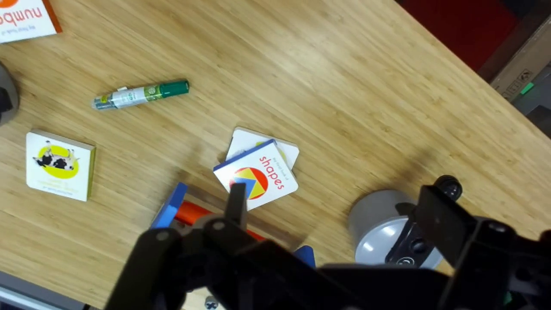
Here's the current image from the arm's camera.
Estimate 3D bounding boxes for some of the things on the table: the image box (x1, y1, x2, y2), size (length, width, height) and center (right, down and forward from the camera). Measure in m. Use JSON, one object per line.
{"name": "green marker", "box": [91, 80, 189, 110], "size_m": [0.133, 0.022, 0.022], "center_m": [-0.183, -0.085, 0.432]}

